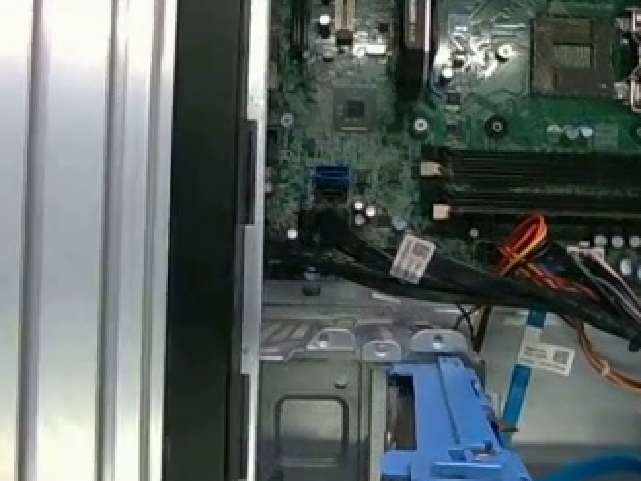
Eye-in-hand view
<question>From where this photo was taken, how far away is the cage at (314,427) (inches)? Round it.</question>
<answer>16</answer>
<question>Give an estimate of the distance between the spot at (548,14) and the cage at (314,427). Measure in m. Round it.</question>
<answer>0.24</answer>
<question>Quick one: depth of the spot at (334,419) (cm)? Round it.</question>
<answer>39</answer>
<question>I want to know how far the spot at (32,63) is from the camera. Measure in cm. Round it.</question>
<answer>41</answer>
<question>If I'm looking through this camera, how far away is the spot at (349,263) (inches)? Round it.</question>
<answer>13</answer>
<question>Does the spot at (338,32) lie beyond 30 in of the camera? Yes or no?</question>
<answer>no</answer>
